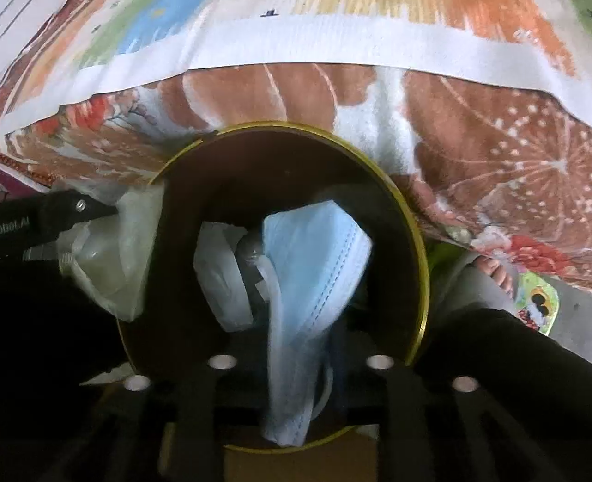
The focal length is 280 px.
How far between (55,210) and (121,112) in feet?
0.605

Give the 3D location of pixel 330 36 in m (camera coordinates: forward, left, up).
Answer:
(0.145, -0.022, 0.130)

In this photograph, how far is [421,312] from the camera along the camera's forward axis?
5.96 inches

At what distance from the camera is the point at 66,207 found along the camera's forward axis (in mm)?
98

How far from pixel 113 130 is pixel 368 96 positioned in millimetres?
264

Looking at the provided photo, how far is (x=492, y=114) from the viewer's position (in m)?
0.130

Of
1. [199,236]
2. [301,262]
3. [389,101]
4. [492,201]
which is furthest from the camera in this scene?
[199,236]

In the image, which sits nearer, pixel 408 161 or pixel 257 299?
pixel 408 161

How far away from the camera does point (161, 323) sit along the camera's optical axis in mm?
250

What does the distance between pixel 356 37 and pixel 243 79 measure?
0.082 meters

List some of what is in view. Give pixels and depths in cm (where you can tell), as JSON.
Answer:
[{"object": "wrapper", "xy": [118, 262], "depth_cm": 12.2}, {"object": "dark-clothed leg", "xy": [534, 387]}, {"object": "blue face mask", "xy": [317, 262], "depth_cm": 10.4}]

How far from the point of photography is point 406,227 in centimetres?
16.4

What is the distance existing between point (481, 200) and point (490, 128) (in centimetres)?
6.2

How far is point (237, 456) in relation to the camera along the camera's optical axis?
0.178 meters

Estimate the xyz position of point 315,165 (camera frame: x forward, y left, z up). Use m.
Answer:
(0.224, -0.015, 0.061)

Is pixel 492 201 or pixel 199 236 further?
pixel 199 236

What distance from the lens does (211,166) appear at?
239mm

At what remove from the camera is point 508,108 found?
0.123m
